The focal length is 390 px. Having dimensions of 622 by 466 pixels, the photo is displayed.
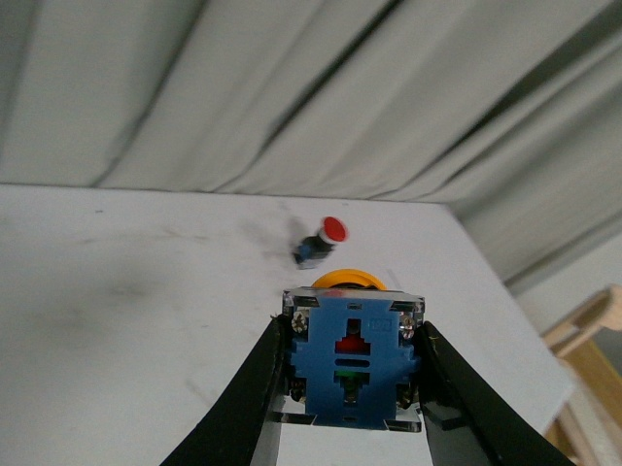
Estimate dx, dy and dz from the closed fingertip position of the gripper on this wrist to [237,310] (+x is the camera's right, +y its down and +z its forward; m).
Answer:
(-0.087, 0.054, 0.309)

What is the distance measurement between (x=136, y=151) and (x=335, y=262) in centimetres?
29.6

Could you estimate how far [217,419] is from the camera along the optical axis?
0.066 metres

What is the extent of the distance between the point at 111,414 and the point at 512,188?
2.698ft

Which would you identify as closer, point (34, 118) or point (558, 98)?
point (34, 118)

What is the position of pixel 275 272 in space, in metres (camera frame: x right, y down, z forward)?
(-0.044, 0.041, 0.478)

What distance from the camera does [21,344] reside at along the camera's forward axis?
0.278 m

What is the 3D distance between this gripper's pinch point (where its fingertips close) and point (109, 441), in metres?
0.263

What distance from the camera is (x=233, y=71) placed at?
29.3 cm

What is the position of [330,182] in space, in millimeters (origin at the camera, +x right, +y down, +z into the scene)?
(29, -84, 572)

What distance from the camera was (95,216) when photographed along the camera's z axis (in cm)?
37.3

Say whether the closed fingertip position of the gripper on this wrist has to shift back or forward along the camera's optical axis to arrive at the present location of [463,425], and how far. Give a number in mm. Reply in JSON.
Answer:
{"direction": "back", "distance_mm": 32}

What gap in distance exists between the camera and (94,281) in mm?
337

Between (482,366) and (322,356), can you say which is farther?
(482,366)

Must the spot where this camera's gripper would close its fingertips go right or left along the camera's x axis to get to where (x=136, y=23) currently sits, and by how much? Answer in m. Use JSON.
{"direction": "left", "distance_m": 0.122}

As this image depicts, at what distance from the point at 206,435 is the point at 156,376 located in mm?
294

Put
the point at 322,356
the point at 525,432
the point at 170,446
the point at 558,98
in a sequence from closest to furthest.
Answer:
the point at 525,432, the point at 322,356, the point at 170,446, the point at 558,98

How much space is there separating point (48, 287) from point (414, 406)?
1.062 ft

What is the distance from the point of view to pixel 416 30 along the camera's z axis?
364 mm

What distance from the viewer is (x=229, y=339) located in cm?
38.4

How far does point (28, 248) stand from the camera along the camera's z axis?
32.0 centimetres

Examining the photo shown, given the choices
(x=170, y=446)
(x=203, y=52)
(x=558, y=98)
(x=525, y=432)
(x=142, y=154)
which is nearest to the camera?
(x=525, y=432)

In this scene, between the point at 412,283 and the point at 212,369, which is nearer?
the point at 212,369

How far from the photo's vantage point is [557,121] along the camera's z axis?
2.067 feet

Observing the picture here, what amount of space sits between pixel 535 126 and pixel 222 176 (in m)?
0.520

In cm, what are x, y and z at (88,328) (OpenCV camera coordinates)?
(-18.0, 7.3, 31.2)

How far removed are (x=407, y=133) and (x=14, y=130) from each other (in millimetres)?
437
